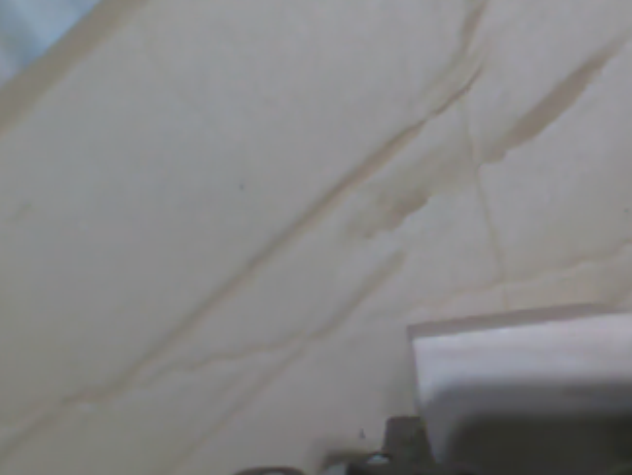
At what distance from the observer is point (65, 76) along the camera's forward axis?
0.290m

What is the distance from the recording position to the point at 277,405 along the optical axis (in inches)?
11.14

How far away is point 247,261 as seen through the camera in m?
0.284

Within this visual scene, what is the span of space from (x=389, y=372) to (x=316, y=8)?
119 mm

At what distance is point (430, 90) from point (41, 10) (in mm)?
129

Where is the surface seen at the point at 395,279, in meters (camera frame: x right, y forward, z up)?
(0.025, 0.281, -0.013)

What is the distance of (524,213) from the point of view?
27.8 centimetres

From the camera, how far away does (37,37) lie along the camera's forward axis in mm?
297

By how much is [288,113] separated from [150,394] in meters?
0.099

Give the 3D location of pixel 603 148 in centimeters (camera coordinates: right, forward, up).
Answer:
(9.3, 27.6, 2.9)

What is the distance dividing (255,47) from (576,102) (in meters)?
0.105

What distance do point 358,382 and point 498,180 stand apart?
7.9cm

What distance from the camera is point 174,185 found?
286 millimetres

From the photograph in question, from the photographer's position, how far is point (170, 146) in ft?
0.940

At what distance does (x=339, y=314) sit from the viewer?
28.2cm

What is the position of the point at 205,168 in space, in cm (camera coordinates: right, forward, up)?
(-3.5, 28.6, 2.2)

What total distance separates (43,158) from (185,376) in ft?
0.269

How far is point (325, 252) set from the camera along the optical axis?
28.3 centimetres
